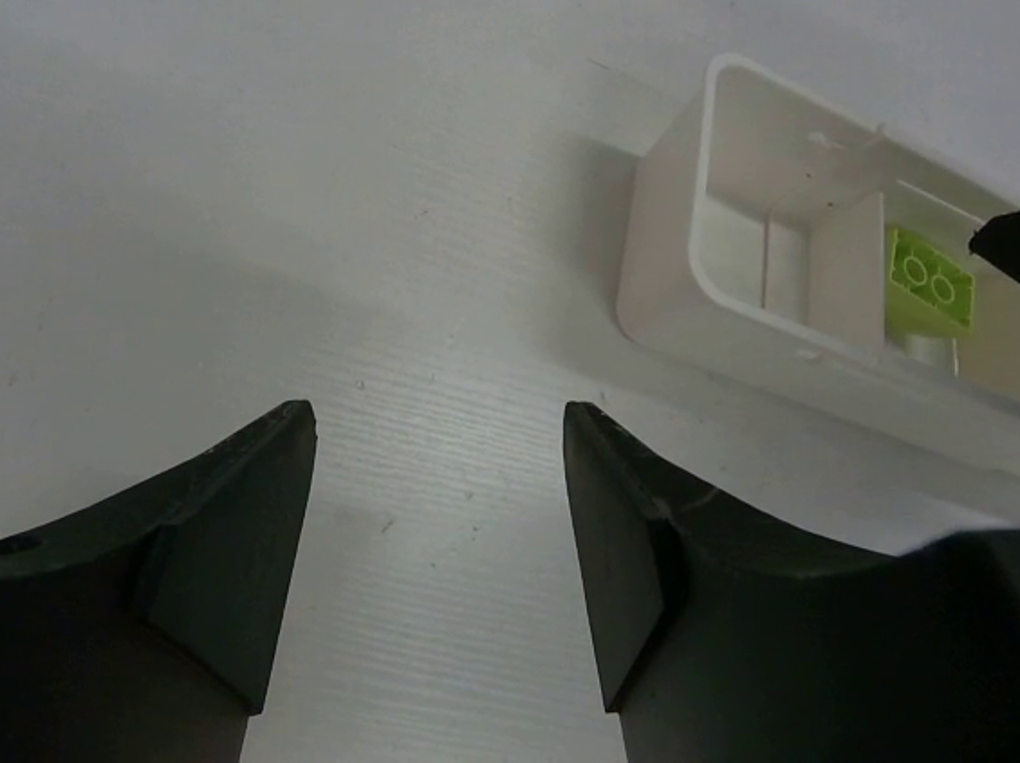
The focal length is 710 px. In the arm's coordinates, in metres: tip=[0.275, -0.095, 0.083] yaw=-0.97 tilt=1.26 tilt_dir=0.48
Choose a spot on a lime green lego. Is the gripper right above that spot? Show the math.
Lime green lego: pixel (930, 289)
Going straight down, the gripper lands at: (368, 474)
Error right in the image ≈ 0.234 m
Error up in the image ≈ 0.086 m
Image right, in the arm's axes = (cos(yaw), sin(yaw)) = (cos(-0.97), sin(-0.97)) = (0.565, -0.825)
Image up, in the arm's axes = (-sin(yaw), cos(yaw)) = (0.825, 0.565)
Move = error right × image right + error up × image up = 0.234 × (0.565, -0.825) + 0.086 × (0.825, 0.565) = (0.203, -0.144) m
New position = tip + move = (0.275, -0.095) + (0.203, -0.144) = (0.478, -0.239) m
Length of the move = √(0.203² + (-0.144)²) = 0.249 m
Lined up (within 0.02 m)? 0.249 ≥ 0.02, so no
